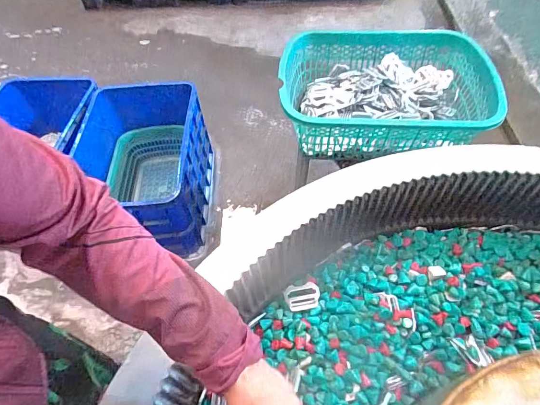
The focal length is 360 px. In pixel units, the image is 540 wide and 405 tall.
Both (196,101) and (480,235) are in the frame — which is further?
(196,101)

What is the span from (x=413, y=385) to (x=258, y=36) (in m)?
2.19

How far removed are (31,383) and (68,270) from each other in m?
0.15

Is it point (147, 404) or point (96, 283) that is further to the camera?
point (147, 404)

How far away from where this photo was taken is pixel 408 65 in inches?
35.66

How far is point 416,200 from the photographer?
0.61 meters

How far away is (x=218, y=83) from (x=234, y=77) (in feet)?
0.36

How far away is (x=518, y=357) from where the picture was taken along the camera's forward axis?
40.1 cm

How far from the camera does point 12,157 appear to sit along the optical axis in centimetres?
22.9

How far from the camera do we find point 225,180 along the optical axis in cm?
172.1

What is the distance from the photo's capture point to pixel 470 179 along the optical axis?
0.57m

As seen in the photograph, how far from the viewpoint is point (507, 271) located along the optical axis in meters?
0.60

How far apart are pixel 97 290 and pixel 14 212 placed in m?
0.10

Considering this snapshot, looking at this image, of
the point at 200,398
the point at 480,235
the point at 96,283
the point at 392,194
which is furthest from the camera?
the point at 480,235

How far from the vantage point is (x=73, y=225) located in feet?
0.93

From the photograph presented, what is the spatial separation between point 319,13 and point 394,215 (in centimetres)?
222.5

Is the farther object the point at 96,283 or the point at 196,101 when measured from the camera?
the point at 196,101

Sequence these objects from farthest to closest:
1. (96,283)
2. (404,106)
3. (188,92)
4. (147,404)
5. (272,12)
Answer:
(272,12)
(188,92)
(404,106)
(147,404)
(96,283)

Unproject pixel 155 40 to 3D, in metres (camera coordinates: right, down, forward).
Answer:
(-0.789, -1.117, 2.514)

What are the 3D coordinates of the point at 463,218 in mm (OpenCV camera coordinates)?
(354, 30, 662)

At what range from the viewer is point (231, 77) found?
2262 mm

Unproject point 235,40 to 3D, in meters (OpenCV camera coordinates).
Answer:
(-0.220, -1.049, 2.345)

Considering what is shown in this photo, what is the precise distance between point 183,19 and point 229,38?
400 millimetres
